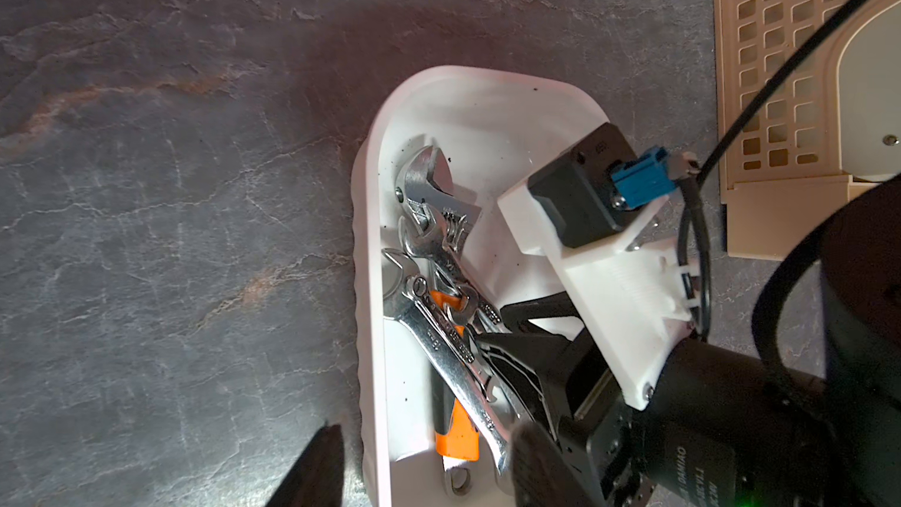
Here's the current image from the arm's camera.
Question: Distance the end effector must still advance to come level with the broad silver open-end spanner at column 466, row 372? Answer in cm.
Answer: 11 cm

Question: To get my fingers lined up with the broad silver open-end spanner at column 466, row 372, which way and how far do I move sideways? Answer in cm.
Answer: right 2 cm

